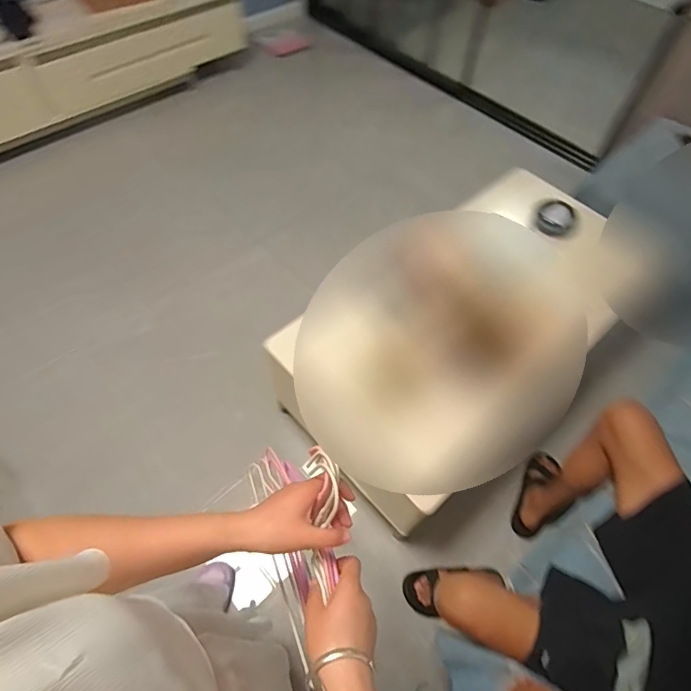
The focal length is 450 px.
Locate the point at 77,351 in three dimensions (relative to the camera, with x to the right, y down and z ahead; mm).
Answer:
(-1150, 26, 1938)

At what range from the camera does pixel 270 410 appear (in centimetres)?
156.5

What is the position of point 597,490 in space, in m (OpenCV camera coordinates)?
(0.666, 0.382, 1.195)

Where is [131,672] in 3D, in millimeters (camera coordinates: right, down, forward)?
(-121, 184, 254)

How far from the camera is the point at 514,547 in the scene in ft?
4.565

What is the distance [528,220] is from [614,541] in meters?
1.072

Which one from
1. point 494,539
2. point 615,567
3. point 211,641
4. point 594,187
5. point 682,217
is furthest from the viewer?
point 594,187

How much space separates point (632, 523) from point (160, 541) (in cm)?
102.9

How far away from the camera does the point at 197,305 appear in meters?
1.988

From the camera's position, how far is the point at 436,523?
1466mm

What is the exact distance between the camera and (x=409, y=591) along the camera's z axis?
1314 millimetres

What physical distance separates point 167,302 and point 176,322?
0.125 meters

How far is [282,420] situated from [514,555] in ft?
2.776

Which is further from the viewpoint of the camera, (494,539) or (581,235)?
(581,235)

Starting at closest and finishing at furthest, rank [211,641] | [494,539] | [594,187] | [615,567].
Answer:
[211,641]
[615,567]
[494,539]
[594,187]

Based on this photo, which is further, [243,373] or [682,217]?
[682,217]

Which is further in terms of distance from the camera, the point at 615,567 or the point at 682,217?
the point at 682,217

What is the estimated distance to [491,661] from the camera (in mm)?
854

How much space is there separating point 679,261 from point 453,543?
4.469 ft

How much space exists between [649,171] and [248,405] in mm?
1992

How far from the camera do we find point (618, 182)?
208.2 cm

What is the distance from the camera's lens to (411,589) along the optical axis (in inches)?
52.16

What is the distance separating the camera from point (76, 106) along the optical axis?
7.680ft
